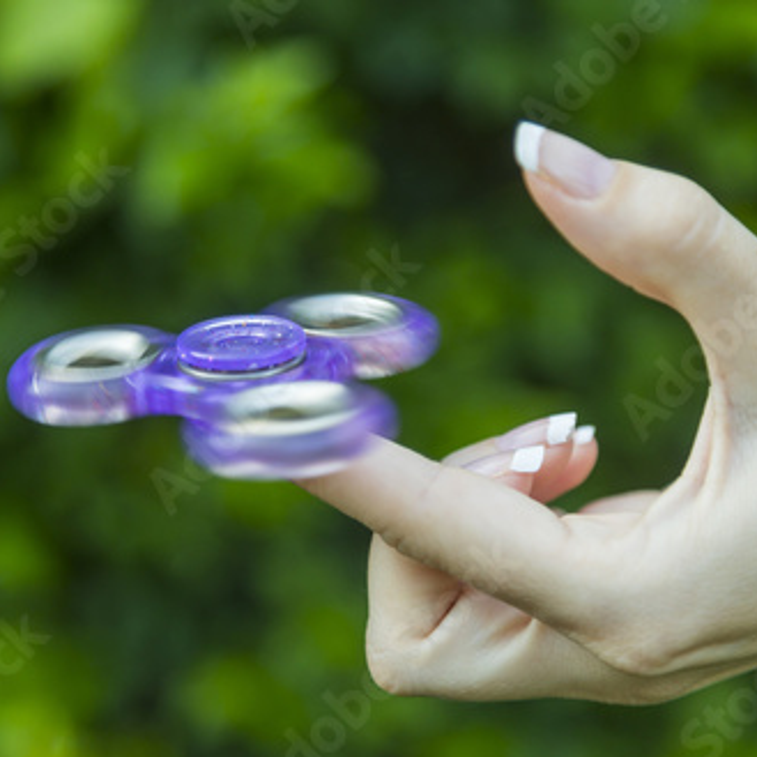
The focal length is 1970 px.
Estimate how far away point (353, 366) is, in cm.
33.5
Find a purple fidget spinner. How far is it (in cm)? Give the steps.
Pixel: (238, 380)
Opposite edges: (8, 390), (431, 353)
Apparent size = √((431 − 8)² + (390 − 353)²) = 425 px
Actual size ≈ 7.0 cm
Distance from the camera = focal length × actual size / apparent size = 1970 × 7.0 / 425 = 32.4 cm
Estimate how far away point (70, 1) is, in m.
0.43
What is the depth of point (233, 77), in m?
0.45
